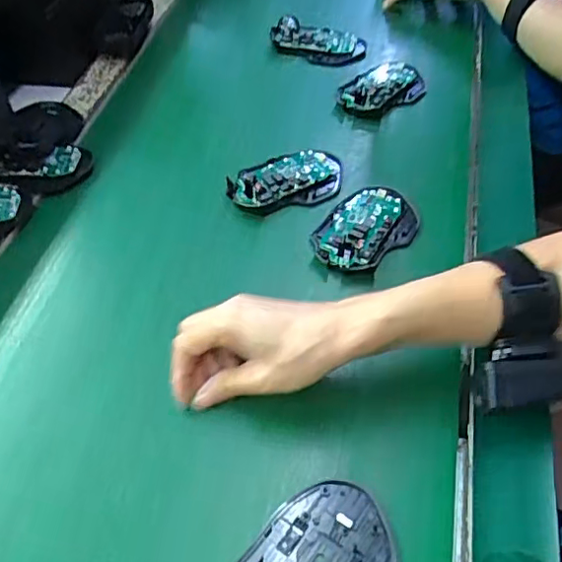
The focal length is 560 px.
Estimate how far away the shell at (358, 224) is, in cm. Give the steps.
Edges: (320, 261), (407, 200)
Physical size ≈ 9.8 cm
Apparent size = √((407 - 320)² + (261 - 200)²) = 106 px
Depth = focal length · physical size / apparent size = 560 · 9.8 / 106 = 51.8 cm
